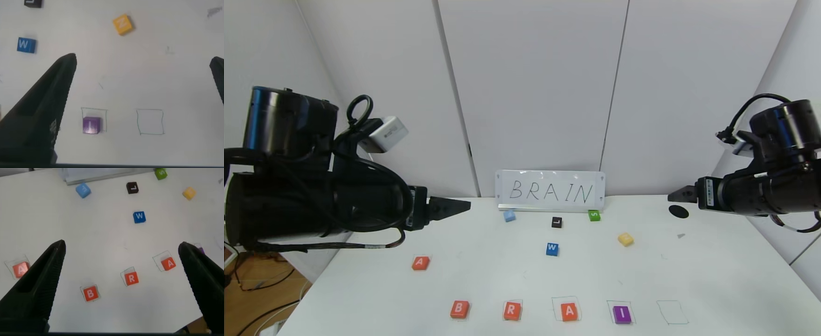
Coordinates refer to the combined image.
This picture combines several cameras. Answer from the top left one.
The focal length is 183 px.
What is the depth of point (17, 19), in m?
0.388
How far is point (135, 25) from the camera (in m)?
0.349
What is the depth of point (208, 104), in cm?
32.9
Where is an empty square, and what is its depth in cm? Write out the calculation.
Position in the image: (150, 122)
Edges: (137, 121), (162, 121)
Apparent size = 162 − 137 = 25 px
Physical size ≈ 4.8 cm
Depth = focal length × physical size ÷ apparent size = 183 × 4.8 ÷ 25 = 35.1 cm
